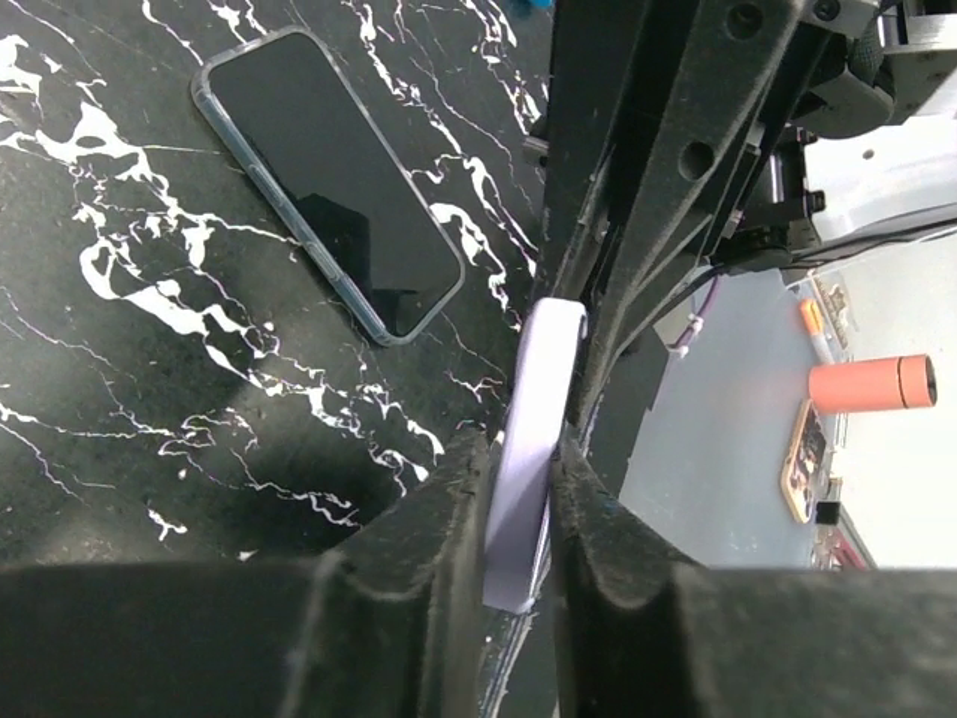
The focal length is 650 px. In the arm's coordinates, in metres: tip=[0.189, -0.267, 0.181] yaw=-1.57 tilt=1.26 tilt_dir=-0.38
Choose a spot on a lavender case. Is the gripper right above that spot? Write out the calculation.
Lavender case: pixel (536, 434)
Going straight down, the gripper lands at: (200, 466)
Offset right in the image ≈ -0.005 m (measured parallel to the ground, though from here the point appears right of the landing spot)
Offset up in the image ≈ 0.001 m
Image right, in the arm's axes = (cos(yaw), sin(yaw)) = (cos(-1.57), sin(-1.57)) = (0.001, -1.000)
Image up, in the arm's axes = (-sin(yaw), cos(yaw)) = (1.000, 0.001)
Move = offset right * image right + offset up * image up = -0.005 * (0.001, -1.000) + 0.001 * (1.000, 0.001) = (0.001, 0.005) m
Goal = tip + move = (0.189, -0.267) + (0.001, 0.005) = (0.190, -0.262) m
Length of the move = sqrt(0.001^2 + 0.005^2) = 0.005 m
Lined up (within 0.02 m)? 0.005 < 0.02, so yes
